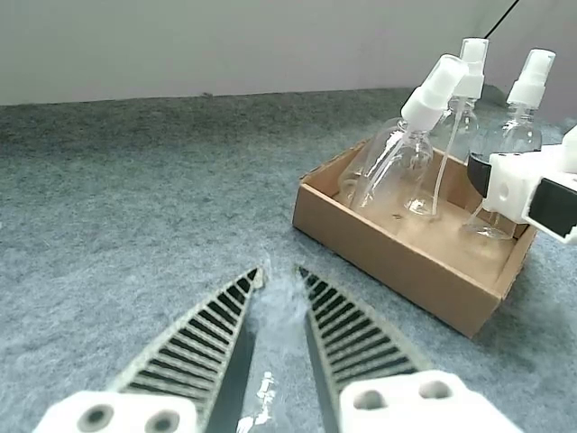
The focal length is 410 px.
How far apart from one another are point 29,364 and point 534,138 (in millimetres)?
352

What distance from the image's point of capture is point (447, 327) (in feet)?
0.890

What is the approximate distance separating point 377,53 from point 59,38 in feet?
1.245

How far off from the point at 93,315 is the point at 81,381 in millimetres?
40

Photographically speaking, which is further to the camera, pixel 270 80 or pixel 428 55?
pixel 428 55

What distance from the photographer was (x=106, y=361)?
0.214 m

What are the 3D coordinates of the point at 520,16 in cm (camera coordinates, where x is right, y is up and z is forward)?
(35.5, 30.5, 62.1)

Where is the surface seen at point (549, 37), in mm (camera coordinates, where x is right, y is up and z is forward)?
(435, 298, 676)

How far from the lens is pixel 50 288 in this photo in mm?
243

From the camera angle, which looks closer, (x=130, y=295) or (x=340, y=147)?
(x=130, y=295)

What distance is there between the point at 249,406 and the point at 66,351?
10.0 cm

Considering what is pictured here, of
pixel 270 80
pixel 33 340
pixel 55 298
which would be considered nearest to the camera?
pixel 33 340

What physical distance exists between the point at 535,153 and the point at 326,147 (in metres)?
0.207

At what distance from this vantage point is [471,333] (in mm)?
261

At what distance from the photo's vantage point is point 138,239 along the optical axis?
11.20 inches

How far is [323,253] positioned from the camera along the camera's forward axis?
1.005 feet

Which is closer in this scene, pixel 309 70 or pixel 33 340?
pixel 33 340

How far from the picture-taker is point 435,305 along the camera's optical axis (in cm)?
26.9

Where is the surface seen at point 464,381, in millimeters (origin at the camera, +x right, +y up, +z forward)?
(104, -97, 242)

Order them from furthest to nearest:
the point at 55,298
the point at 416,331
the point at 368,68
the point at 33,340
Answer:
the point at 368,68 > the point at 416,331 > the point at 55,298 > the point at 33,340

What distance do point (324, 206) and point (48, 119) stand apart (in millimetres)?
277

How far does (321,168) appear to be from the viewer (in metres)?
0.323

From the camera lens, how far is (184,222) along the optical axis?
0.306 meters
